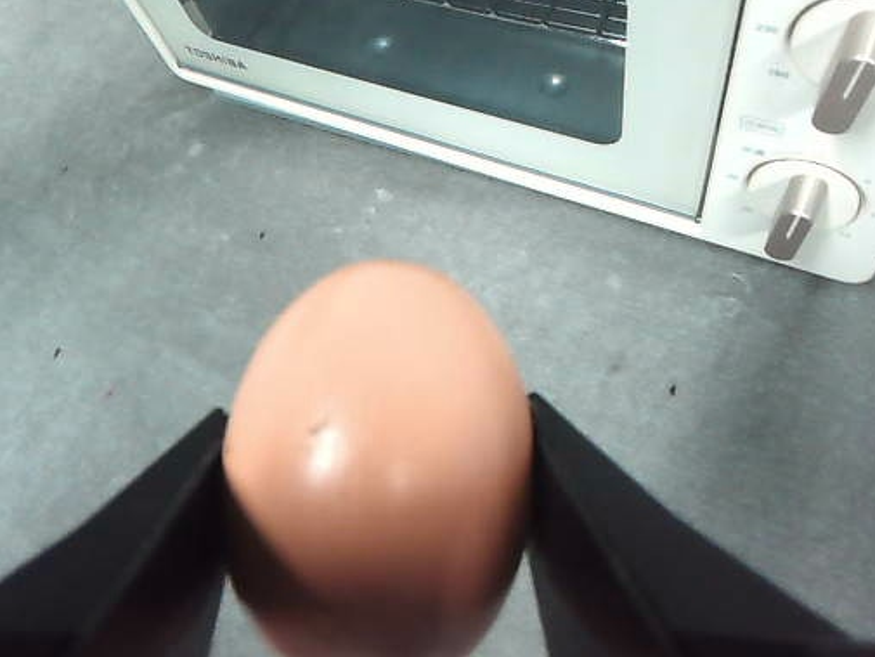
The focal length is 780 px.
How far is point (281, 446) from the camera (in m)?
0.091
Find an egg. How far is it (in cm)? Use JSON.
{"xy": [380, 434], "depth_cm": 8.8}
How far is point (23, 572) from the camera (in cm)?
7.7
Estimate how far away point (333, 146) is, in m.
0.437
